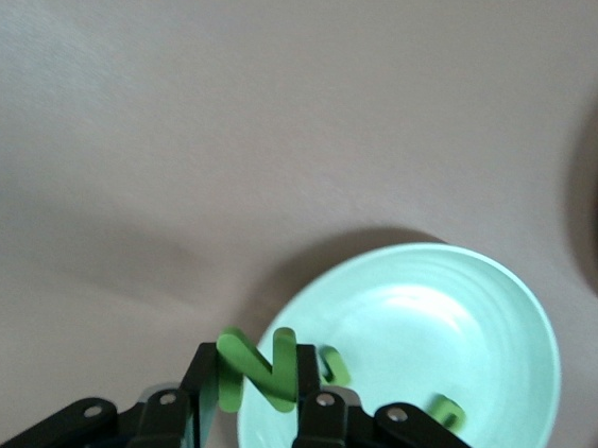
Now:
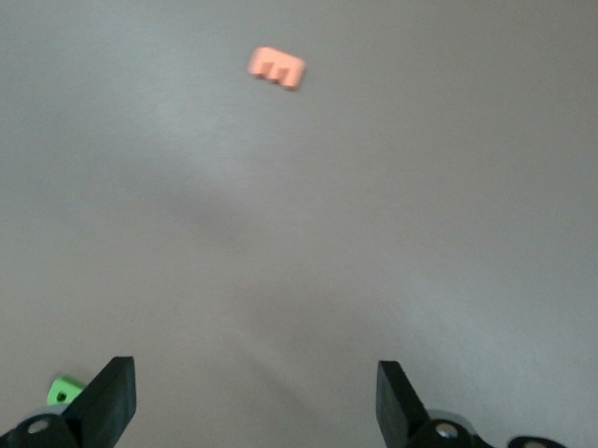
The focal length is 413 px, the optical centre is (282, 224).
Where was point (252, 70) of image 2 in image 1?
out of view
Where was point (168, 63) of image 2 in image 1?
out of view
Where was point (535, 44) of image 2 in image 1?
out of view
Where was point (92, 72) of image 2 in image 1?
out of view
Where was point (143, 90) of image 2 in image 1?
out of view
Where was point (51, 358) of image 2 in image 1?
out of view
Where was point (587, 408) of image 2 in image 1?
[350, 178]
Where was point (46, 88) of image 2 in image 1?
out of view
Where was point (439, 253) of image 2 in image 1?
[103, 2]
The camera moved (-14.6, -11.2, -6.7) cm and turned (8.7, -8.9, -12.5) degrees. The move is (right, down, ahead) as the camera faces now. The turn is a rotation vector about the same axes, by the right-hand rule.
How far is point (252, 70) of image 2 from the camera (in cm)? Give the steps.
Same point in image 1: out of view, so can't triangulate
Depth ≈ 29.0 cm
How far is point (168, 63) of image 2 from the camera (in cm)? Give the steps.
Same point in image 1: out of view, so can't triangulate
Depth ≈ 29.4 cm
